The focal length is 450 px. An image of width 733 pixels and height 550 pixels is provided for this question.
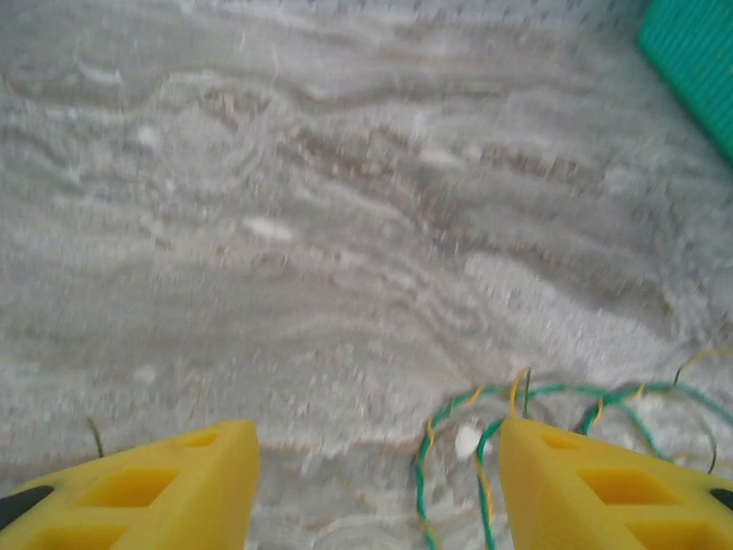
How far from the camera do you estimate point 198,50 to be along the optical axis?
36.4 cm

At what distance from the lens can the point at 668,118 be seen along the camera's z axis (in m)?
0.475

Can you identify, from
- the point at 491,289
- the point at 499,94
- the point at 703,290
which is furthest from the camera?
the point at 499,94

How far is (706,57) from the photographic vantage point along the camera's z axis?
1.479ft

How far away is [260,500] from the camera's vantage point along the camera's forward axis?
215 millimetres

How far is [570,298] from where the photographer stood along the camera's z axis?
1.052 feet

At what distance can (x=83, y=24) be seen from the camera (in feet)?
1.150

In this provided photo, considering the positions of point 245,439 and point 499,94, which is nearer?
point 245,439

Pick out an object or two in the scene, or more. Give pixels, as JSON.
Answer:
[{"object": "cables", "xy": [482, 446]}]

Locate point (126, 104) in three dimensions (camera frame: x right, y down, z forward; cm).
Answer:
(-17.6, -12.3, 31.9)

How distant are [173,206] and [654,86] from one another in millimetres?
524

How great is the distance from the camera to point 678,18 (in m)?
0.471

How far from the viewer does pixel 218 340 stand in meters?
0.249

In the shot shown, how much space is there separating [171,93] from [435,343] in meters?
0.266

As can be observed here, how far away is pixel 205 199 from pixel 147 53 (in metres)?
0.154

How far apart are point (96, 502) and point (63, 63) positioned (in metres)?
0.372

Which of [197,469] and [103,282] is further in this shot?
[103,282]

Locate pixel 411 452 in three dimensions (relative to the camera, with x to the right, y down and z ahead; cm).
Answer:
(2.1, 9.5, 24.2)
